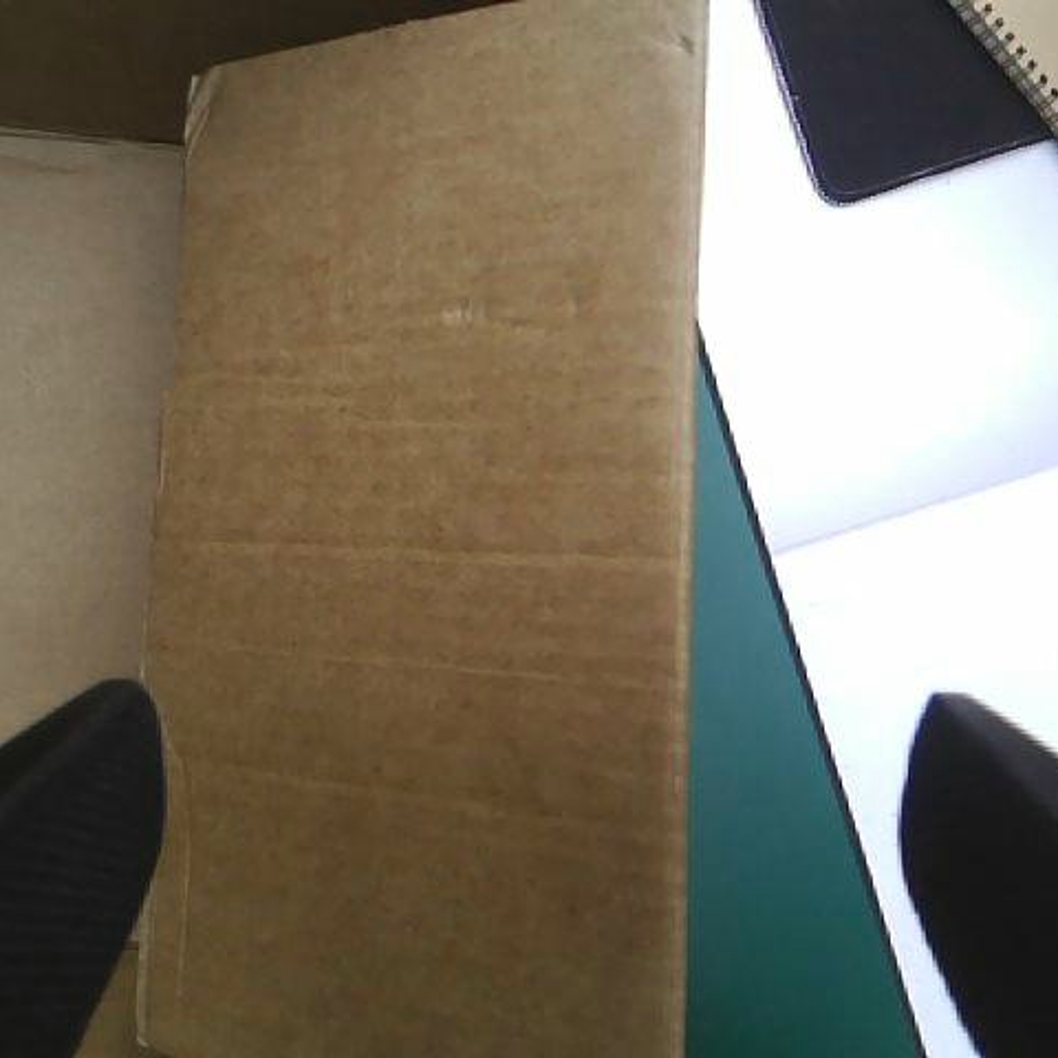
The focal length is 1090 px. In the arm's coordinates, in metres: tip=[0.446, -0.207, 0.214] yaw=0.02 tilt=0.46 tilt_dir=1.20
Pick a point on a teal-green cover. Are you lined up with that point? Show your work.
Teal-green cover: at (794, 979)
Going straight down, the gripper lands at: (480, 708)
Gap right in the picture ≈ 0.089 m
Gap up in the picture ≈ -0.076 m
Picture right, in the arm's axes = (cos(yaw), sin(yaw)) = (cos(0.02), sin(0.02)) = (1.000, 0.020)
Picture up, in the arm's axes = (-sin(yaw), cos(yaw)) = (-0.020, 1.000)
Move = gap right × picture right + gap up × picture up = 0.089 × (1.000, 0.020) + (-0.076) × (-0.020, 1.000) = (0.091, -0.074) m
Goal = tip + move = (0.446, -0.207) + (0.091, -0.074) = (0.537, -0.281) m
Distance to move = √(0.091² + (-0.074)²) = 0.117 m
Lined up (within 0.02 m)? 0.117 ≥ 0.02, so no
